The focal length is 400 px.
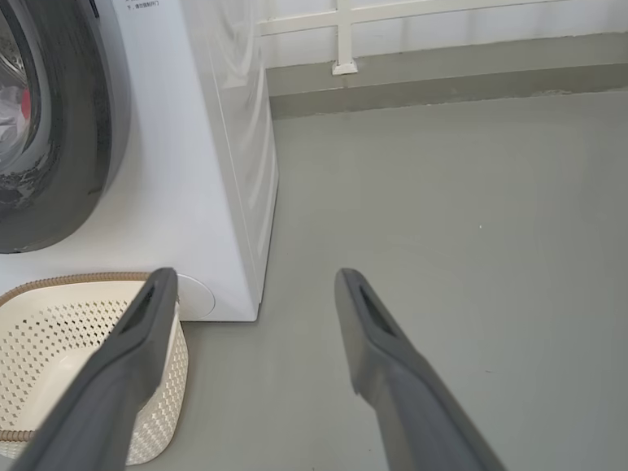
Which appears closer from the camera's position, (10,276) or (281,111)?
(10,276)

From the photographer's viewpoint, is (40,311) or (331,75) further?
(331,75)

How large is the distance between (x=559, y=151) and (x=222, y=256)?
85.4 cm

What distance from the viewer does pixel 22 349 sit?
552 millimetres

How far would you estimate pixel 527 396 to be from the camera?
549mm

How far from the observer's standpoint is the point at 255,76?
0.695 m

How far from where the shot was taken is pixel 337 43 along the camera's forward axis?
1.319 meters

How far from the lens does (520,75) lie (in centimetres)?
123.1

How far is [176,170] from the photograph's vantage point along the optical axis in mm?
450

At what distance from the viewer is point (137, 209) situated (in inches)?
19.09

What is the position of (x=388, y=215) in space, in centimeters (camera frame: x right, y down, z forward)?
(15.1, -4.1, 87.1)

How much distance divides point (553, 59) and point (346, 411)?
3.993 ft

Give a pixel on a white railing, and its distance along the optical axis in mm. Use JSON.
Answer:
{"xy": [494, 0], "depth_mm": 1243}

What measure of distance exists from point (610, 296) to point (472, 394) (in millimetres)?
290

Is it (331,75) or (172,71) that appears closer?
(172,71)

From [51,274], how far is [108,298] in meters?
0.100

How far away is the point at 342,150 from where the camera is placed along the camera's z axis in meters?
1.102

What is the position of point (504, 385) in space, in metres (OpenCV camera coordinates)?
(0.248, 0.199, 0.563)
